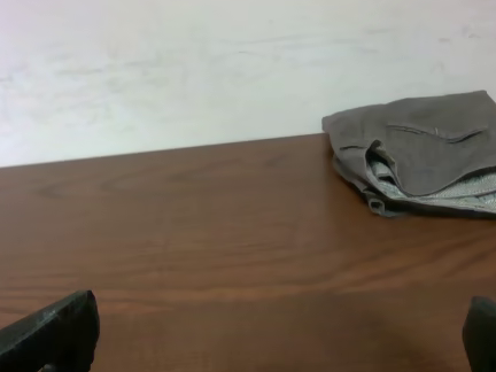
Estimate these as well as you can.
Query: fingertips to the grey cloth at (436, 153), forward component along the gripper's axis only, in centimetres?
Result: 34.4 cm
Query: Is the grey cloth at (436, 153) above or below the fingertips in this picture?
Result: above
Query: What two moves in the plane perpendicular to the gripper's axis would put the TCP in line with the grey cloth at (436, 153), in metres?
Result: 0.180 m right and 0.073 m down
